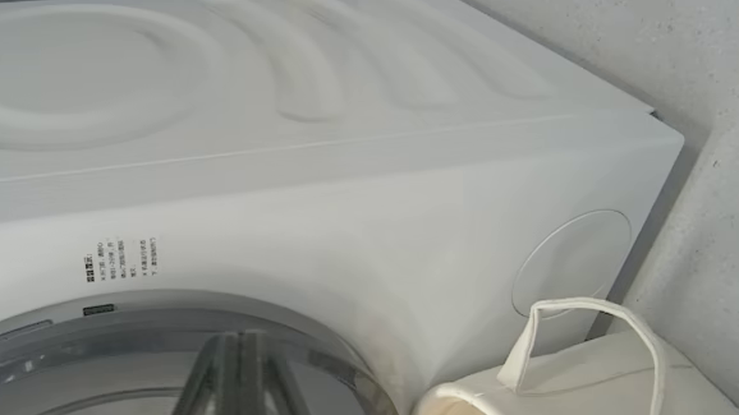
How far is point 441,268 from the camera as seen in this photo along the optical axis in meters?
0.542

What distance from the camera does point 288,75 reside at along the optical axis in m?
0.560

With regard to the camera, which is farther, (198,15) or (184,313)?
(198,15)

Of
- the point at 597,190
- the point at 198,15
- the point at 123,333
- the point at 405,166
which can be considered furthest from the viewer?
the point at 198,15

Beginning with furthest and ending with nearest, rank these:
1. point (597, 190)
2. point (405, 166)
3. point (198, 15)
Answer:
point (198, 15) → point (597, 190) → point (405, 166)

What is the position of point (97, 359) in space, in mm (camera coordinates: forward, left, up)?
(383, 179, -98)

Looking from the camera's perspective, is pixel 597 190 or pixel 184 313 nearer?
pixel 184 313

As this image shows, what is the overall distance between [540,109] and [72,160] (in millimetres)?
371

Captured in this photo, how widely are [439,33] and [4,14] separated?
449 millimetres

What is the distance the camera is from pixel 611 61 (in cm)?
67.5

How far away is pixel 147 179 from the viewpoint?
0.411 meters

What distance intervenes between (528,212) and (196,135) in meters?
0.275

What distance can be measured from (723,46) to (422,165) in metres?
0.273

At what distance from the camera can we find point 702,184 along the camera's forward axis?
0.595 m

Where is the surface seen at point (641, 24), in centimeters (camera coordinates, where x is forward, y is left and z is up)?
(64.5, -23.4, 15.8)

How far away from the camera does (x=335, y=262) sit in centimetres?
49.0

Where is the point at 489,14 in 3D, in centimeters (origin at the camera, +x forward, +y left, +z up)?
(83.7, -13.4, 22.6)

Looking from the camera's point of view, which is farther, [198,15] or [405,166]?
[198,15]

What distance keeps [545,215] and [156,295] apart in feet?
1.060

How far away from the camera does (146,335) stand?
1.311 ft

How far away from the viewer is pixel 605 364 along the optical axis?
55.7 centimetres

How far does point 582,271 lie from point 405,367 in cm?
18.2

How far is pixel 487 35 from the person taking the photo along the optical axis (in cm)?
73.4
